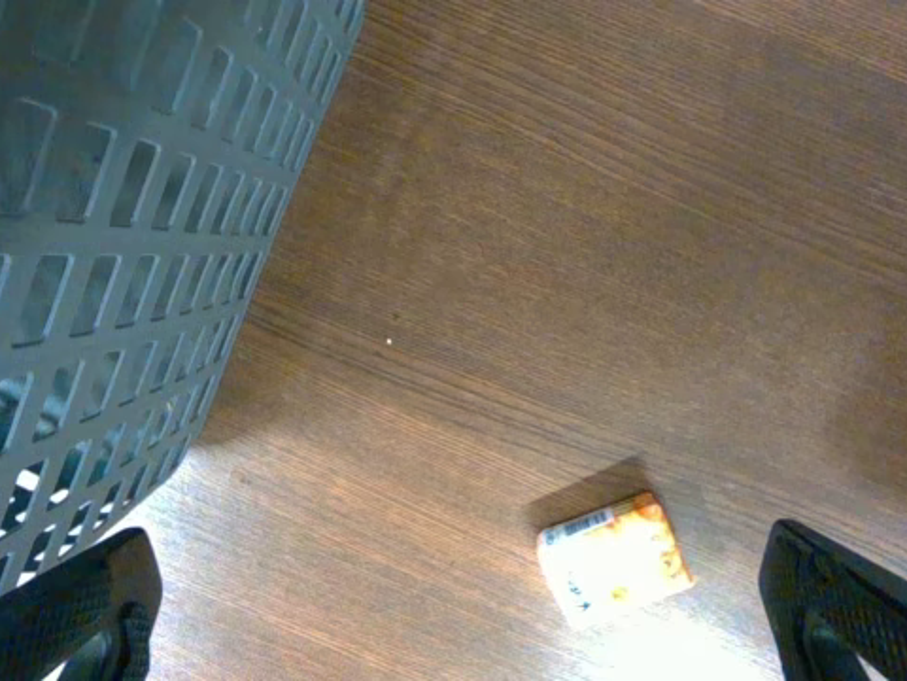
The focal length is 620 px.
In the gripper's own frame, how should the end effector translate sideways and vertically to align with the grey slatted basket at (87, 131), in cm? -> left: 9 centimeters and up: 5 centimeters
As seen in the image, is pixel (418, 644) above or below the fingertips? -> below
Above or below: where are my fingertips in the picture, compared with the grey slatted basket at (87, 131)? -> below
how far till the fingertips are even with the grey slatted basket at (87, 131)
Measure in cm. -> ~9 centimeters
